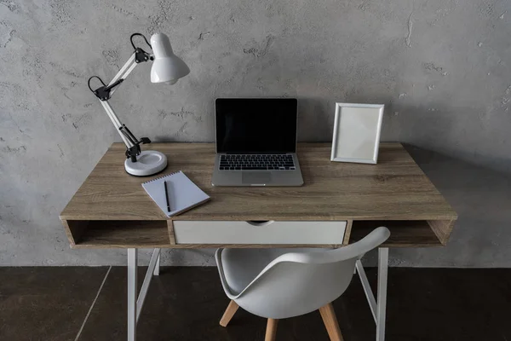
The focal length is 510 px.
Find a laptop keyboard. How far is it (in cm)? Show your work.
Position in the image: (256, 162)
Endpoints: (220, 162), (294, 162)
Size in pixels = 294 - 220 = 74 px
Real size: about 26.7 cm
Depth = focal length * real size / size in pixels = 510 * 26.7 / 74 = 184.0 cm
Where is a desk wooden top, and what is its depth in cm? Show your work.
Position in the image: (268, 204)
Endpoints: (81, 190), (442, 197)
Size in pixels = sqrt((442 - 81)^2 + (197 - 190)^2) = 361 px
Real size: about 118.6 cm
Depth = focal length * real size / size in pixels = 510 * 118.6 / 361 = 167.6 cm
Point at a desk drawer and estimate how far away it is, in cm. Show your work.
Position in the image: (258, 233)
Endpoints: (175, 233), (343, 233)
Size in pixels = 343 - 175 = 168 px
Real size: about 53.7 cm
Depth = focal length * real size / size in pixels = 510 * 53.7 / 168 = 163.0 cm
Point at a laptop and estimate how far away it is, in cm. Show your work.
Position in the image: (256, 142)
Endpoints: (251, 98), (261, 185)
Size in pixels = sqrt((261 - 251)^2 + (185 - 98)^2) = 88 px
Real size: about 32.1 cm
Depth = focal length * real size / size in pixels = 510 * 32.1 / 88 = 186.0 cm
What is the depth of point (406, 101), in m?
1.93
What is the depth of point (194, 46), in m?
1.82
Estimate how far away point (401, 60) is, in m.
1.85
